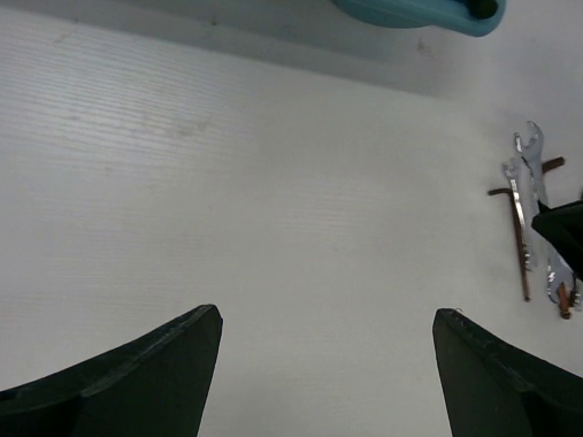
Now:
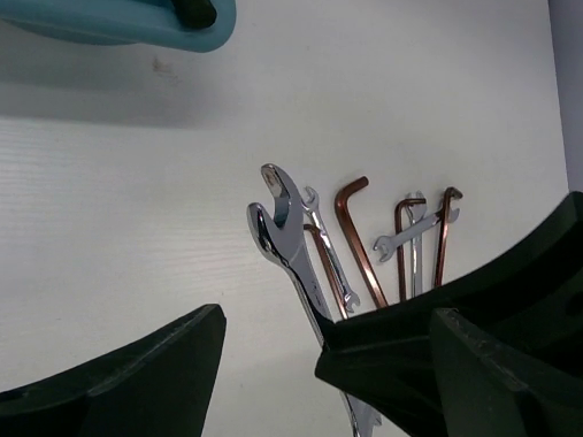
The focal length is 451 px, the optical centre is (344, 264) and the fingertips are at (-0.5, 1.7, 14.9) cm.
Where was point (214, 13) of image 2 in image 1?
[496, 8]
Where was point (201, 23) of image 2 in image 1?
[485, 15]
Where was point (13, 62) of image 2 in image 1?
[331, 36]
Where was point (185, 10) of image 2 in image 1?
[478, 5]
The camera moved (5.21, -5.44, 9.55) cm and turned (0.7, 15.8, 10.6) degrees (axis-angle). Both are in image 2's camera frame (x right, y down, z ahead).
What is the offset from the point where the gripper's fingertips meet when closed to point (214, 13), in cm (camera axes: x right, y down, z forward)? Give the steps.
Match in image 1: (496, 8)
Lens distortion: small
Without the rotation = (496, 8) rotated by (-0.7, -15.8, -10.6) degrees = (320, 13)
Parallax in x = 320 − 214 = 106 px
Pixels from centre = 320 − 344 = -24 px
Depth = (focal length × move right − pixels from centre × move ahead) ÷ parallax = (451 × 5.21 − (-24) × 9.55) ÷ 106 = (2349.71 − (-229.2)) ÷ 106 = 2578.91 ÷ 106 = 24.3 cm
Right of the camera ≈ -7.1 cm
Down from the camera ≈ -13.7 cm
Offset = (right, down, depth) − fingertips = (-7.1, -13.7, 24.3) − (-0.5, 1.7, 14.9) = (-6.6, -15.4, 9.4) cm
Is that point where the fingertips would close? no
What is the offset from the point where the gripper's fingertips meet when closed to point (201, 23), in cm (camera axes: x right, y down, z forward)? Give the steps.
Match in image 1: (485, 15)
Lens distortion: small
Without the rotation = (485, 15) rotated by (-0.7, -15.8, -10.6) degrees = (311, 20)
Parallax in x = 311 − 201 = 110 px
Pixels from centre = 311 − 344 = -33 px
Depth = (focal length × move right − pixels from centre × move ahead) ÷ parallax = (451 × 5.21 − (-33) × 9.55) ÷ 110 = (2349.71 − (-315.15)) ÷ 110 = 2664.86 ÷ 110 = 24.2 cm
Right of the camera ≈ -7.7 cm
Down from the camera ≈ -13.1 cm
Offset = (right, down, depth) − fingertips = (-7.7, -13.1, 24.2) − (-0.5, 1.7, 14.9) = (-7.2, -14.8, 9.3) cm
Is that point where the fingertips would close? no
